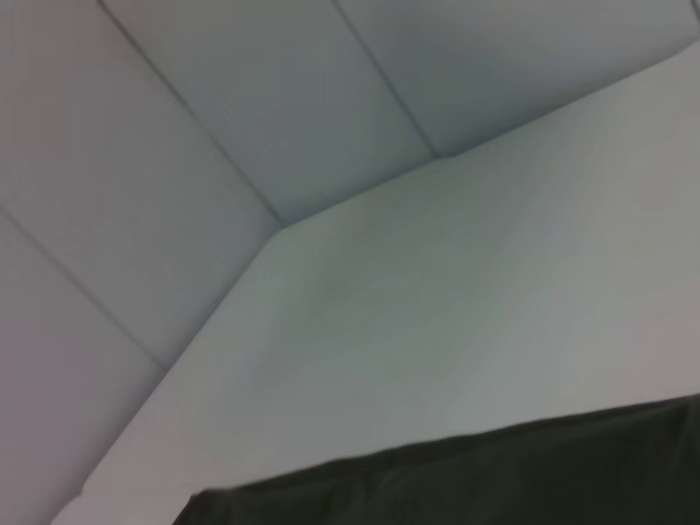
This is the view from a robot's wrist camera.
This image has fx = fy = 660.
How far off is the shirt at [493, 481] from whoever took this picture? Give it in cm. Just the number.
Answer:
44.2
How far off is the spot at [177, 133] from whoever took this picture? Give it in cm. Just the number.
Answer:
114.5
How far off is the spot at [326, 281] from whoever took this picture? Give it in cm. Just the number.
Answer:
90.6
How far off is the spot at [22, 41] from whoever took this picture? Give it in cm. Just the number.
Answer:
97.6
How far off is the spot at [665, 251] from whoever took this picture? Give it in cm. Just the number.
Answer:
52.0
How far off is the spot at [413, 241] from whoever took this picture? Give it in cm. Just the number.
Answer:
83.1
